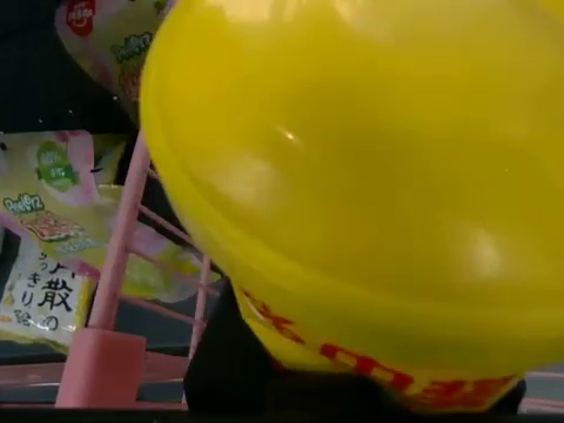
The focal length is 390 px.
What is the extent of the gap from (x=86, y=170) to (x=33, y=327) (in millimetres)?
287

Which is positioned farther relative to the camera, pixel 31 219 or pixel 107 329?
pixel 31 219

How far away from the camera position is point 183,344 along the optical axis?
1.231ft

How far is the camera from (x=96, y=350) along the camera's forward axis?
0.146 metres

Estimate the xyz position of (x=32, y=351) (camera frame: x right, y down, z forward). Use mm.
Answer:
(-277, 156, 440)

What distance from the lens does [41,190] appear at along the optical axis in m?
0.279

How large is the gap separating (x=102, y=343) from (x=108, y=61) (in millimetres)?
289

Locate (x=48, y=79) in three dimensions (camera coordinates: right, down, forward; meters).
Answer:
(-0.265, -0.150, 0.449)

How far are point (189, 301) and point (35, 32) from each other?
30.9 cm

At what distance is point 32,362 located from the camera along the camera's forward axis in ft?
1.455

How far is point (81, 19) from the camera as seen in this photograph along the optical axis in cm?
33.8

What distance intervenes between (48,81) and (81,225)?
0.260 meters

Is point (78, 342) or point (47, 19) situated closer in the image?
point (78, 342)

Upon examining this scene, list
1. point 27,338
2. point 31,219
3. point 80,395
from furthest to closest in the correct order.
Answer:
point 27,338
point 31,219
point 80,395

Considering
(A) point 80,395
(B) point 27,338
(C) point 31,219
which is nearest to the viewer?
(A) point 80,395

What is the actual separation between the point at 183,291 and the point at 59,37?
27.9 centimetres

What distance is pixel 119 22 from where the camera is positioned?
32.6 cm

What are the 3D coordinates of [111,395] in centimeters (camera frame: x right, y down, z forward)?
(-6.4, 6.9, 14.8)

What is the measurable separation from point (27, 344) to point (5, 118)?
291 millimetres

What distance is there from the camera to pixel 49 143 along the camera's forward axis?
25.5cm

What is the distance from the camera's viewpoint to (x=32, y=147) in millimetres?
265

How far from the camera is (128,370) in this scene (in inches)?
6.08

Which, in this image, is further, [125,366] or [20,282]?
[20,282]
